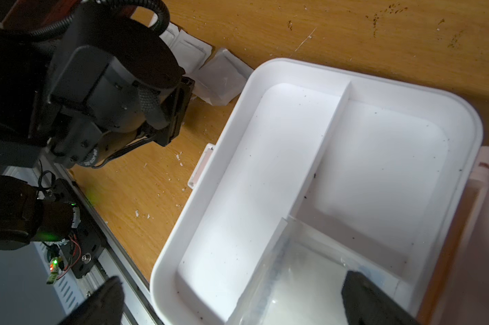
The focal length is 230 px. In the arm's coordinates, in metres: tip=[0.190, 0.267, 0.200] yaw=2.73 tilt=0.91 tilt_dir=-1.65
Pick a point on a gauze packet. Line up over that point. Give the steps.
Gauze packet: pixel (288, 290)
Going straight down, the gripper lands at: (273, 273)
Offset right in the image ≈ 0.008 m
Offset up in the image ≈ -0.010 m
Image right, in the arm's axes = (cos(yaw), sin(yaw)) = (cos(2.73), sin(2.73)) = (-0.916, 0.400)
Image up, in the arm's axes = (-sin(yaw), cos(yaw)) = (-0.400, -0.916)
Move = offset right × image right + offset up × image up = 0.008 × (-0.916, 0.400) + (-0.010) × (-0.400, -0.916) = (-0.003, 0.012) m
Target = tip + move = (0.190, 0.267) + (-0.003, 0.012) = (0.187, 0.279) m
Distance to move = √((-0.003)² + 0.012²) = 0.012 m
Lined up before the move (within 0.02 m)? 0.012 < 0.02, so yes
